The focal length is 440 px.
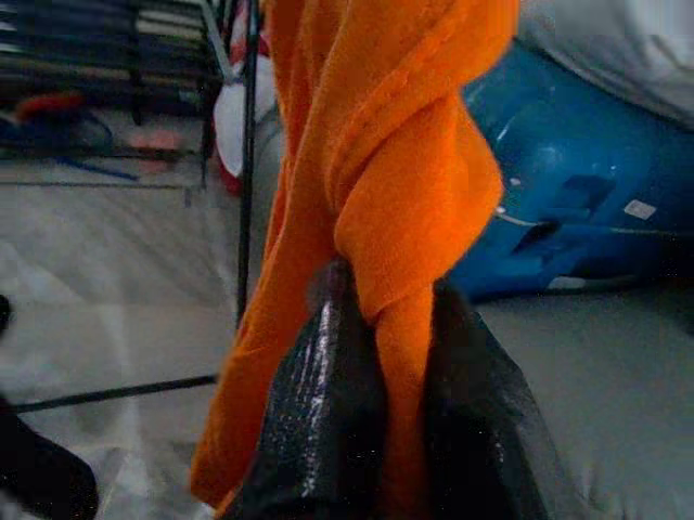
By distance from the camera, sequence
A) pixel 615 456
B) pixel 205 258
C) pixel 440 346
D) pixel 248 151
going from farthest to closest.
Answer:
pixel 205 258, pixel 248 151, pixel 615 456, pixel 440 346

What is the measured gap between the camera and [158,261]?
3.402 ft

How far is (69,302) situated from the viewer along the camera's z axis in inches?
35.01

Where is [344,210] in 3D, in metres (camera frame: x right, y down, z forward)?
(0.000, -0.007, 0.070)

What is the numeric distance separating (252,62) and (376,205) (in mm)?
705

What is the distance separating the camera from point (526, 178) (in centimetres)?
33.8

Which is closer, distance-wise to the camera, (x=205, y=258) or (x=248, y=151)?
(x=248, y=151)

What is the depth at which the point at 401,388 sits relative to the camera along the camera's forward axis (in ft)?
0.20

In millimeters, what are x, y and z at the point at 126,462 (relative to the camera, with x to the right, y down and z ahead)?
(-370, 349, 732)

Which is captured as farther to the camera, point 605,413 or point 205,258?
point 205,258

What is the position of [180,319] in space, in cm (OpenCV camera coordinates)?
(-35.7, 14.0, 94.0)

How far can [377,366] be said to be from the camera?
2.44 inches

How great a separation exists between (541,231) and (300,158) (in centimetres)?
32.9

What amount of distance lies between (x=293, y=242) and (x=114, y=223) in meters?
1.12

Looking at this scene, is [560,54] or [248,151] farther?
[248,151]

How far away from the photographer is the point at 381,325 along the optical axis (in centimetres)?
6.4

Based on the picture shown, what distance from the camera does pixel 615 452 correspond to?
28.0 cm

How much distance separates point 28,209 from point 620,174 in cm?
118.6

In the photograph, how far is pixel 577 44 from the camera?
386mm

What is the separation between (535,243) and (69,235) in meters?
1.02

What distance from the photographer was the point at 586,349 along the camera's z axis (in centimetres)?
35.0

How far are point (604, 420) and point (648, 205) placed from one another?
0.678 feet

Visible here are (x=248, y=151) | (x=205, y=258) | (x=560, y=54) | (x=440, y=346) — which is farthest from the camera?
(x=205, y=258)
